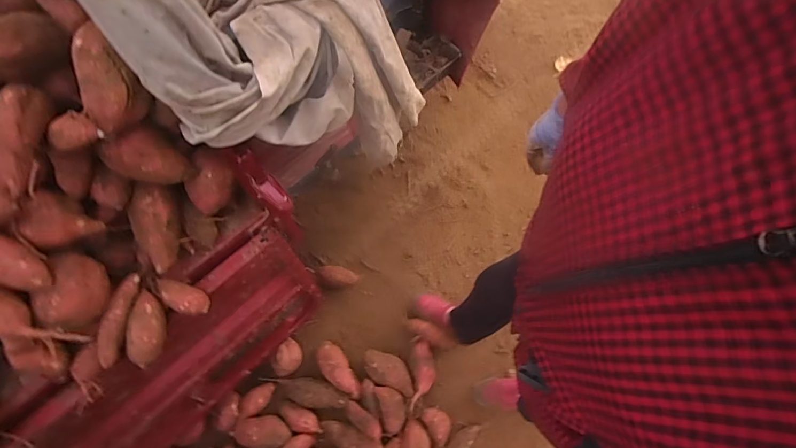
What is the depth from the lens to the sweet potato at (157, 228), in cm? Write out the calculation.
Edges: (149, 183), (160, 274)
Physical span across the line of sight ≈ 17.2 cm
Apparent span = √((160 − 149)² + (274 − 183)²) = 92 px
Focal length ≈ 420 px
Depth = focal length × physical span / apparent span = 420 × 17.2 / 92 = 78.5 cm
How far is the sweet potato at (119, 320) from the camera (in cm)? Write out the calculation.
Edges: (133, 273), (103, 369)
Physical span across the line of sight ≈ 18.1 cm
Apparent span = √((133 − 103)² + (369 − 273)²) = 101 px
Depth = focal length × physical span / apparent span = 420 × 18.1 / 101 = 75.3 cm
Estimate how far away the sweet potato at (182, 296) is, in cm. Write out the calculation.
Edges: (155, 287), (210, 305)
Physical span across the line of sight ≈ 11.3 cm
Apparent span = √((210 − 155)² + (305 − 287)²) = 58 px
Depth = focal length × physical span / apparent span = 420 × 11.3 / 58 = 81.8 cm
